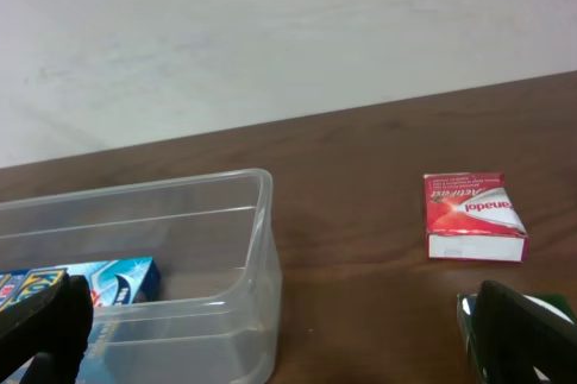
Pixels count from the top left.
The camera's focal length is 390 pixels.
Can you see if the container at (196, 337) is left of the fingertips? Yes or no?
yes
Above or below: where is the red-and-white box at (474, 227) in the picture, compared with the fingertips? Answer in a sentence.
The red-and-white box at (474, 227) appears above the fingertips in the picture.
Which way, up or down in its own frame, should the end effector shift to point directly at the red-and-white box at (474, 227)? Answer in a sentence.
In gripper coordinates, pointing straight at the red-and-white box at (474, 227) requires the gripper to move down.
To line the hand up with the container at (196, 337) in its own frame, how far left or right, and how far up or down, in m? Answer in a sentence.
The sideways and vertical offset from the gripper's axis to the container at (196, 337) is 0.047m left and 0.100m down.
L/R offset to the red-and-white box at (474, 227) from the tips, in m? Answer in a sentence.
In the left-right direction, the red-and-white box at (474, 227) is displaced from the claw by 0.146m right.
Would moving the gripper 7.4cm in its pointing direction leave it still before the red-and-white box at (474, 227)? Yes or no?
yes
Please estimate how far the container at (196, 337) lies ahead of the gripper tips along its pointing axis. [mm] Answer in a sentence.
The gripper's remaining advance to be level with the container at (196, 337) is 81mm.
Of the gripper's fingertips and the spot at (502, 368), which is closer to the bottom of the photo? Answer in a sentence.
The spot at (502, 368) is closer to the bottom edge than the gripper's fingertips.
